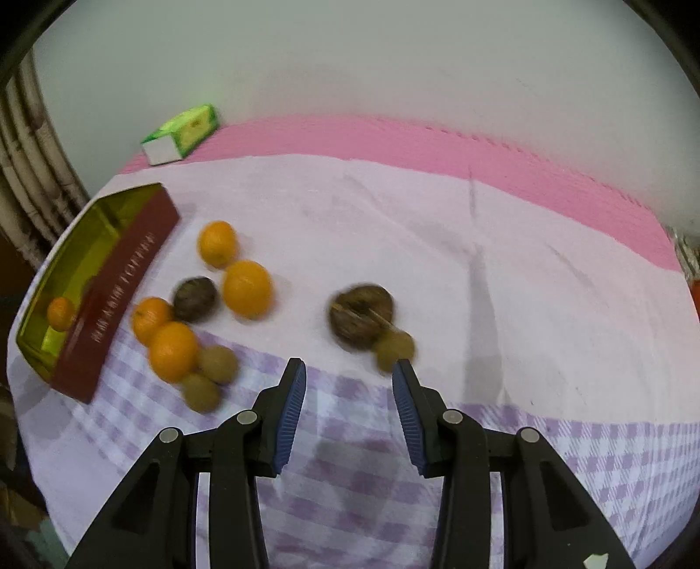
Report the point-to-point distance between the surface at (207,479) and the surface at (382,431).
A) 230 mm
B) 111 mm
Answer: B
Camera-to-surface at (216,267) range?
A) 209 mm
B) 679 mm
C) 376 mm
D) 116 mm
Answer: A
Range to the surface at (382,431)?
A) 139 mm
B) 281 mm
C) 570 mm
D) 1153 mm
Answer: A
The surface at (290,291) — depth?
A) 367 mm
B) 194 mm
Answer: B
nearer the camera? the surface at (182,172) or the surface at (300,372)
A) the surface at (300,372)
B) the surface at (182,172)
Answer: A
